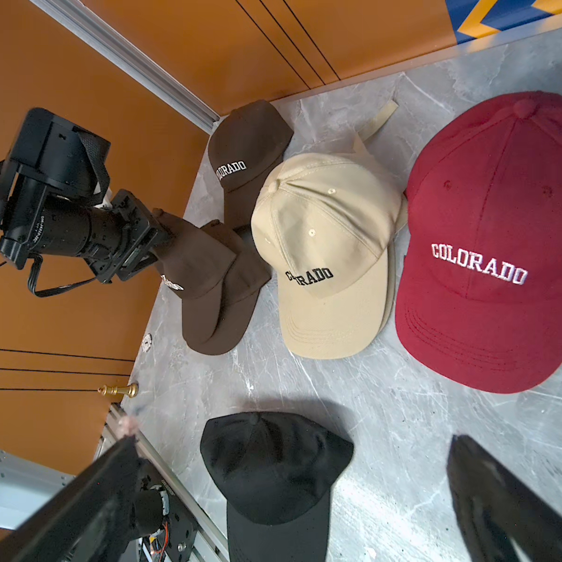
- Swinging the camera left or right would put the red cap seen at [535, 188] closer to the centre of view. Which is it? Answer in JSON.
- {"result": "right"}
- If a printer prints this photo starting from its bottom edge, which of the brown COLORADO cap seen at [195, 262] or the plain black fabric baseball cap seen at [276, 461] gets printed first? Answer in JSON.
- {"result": "the plain black fabric baseball cap"}
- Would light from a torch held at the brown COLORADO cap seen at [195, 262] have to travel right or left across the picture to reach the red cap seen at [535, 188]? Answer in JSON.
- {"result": "right"}
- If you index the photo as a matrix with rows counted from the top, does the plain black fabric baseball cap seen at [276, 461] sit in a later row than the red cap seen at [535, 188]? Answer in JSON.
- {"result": "yes"}
